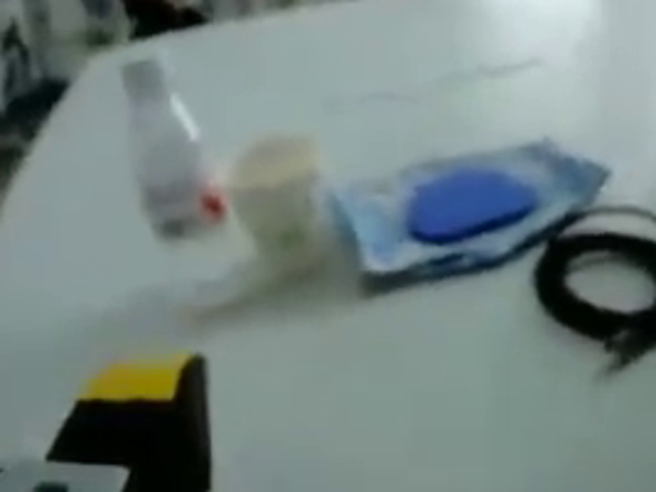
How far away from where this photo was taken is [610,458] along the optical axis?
225 millimetres

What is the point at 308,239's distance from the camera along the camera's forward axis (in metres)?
0.369

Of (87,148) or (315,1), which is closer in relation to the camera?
(87,148)

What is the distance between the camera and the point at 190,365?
0.115 meters

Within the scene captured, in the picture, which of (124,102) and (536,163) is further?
(124,102)

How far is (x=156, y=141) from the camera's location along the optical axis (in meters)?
0.304

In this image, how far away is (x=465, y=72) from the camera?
66.1 cm

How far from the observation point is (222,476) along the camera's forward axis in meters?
0.270

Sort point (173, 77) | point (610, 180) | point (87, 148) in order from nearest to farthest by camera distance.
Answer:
point (610, 180) → point (87, 148) → point (173, 77)

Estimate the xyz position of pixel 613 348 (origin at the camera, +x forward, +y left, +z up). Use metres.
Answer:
(0.265, -0.157, -0.065)

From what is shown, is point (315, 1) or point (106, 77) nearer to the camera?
point (106, 77)

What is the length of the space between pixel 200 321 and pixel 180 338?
0.80 inches

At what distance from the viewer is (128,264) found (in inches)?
17.15

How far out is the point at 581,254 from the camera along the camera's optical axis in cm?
34.1

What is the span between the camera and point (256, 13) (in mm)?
2690

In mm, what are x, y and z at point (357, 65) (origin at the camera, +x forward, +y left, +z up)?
(736, -37, 262)

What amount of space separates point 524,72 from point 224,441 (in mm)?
589

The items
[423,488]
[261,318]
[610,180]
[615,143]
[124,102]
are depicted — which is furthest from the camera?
[124,102]

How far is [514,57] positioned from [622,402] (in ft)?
1.891

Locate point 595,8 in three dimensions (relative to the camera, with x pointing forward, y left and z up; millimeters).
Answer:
(868, -522, 476)

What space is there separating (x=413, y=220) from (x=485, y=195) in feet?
0.211

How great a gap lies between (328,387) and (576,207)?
9.34 inches

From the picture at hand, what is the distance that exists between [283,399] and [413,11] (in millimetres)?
881
